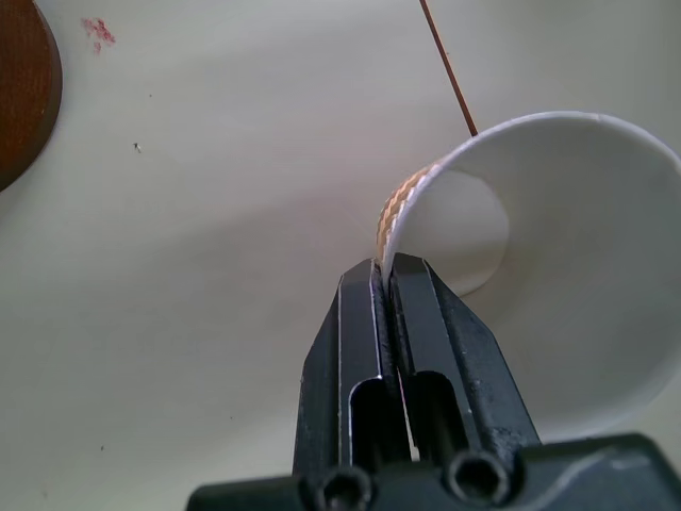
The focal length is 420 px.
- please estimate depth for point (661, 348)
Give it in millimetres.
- Depth: 88 mm.
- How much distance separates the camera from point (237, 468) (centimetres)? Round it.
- 15 cm, roughly.
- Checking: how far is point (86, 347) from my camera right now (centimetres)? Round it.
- About 14 cm from the camera.
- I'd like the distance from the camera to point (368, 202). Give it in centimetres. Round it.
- About 17 cm from the camera.
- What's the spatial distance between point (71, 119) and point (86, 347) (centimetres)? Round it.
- Just about 8 cm.
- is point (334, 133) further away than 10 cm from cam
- Yes
